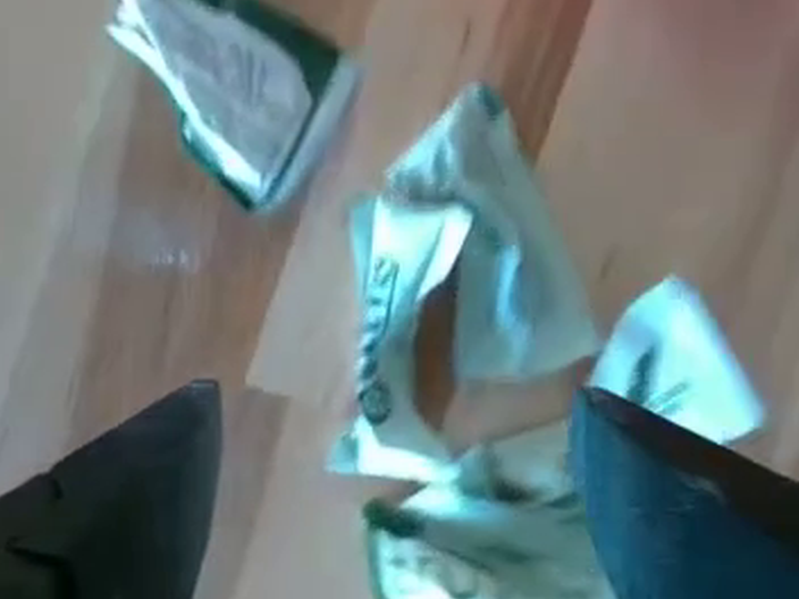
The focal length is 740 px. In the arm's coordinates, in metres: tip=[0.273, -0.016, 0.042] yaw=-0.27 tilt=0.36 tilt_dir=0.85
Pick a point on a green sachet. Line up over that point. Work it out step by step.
Green sachet: pixel (257, 78)
Where the gripper would land: (367, 392)
Gap right in the picture ≈ -0.021 m
Gap up in the picture ≈ 0.060 m
Picture right, in the arm's axes = (cos(yaw), sin(yaw)) = (cos(-0.27), sin(-0.27)) = (0.964, -0.267)
Picture up, in the arm's axes = (-sin(yaw), cos(yaw)) = (0.267, 0.964)
Move = gap right · picture right + gap up · picture up = -0.021 · (0.964, -0.267) + 0.060 · (0.267, 0.964) = (-0.004, 0.063) m
Goal = tip + move = (0.273, -0.016) + (-0.004, 0.063) = (0.269, 0.047) m
Length of the move = √((-0.004)² + 0.063²) = 0.063 m
Lined up before the move (within 0.02 m)? 0.063 ≥ 0.02, so no
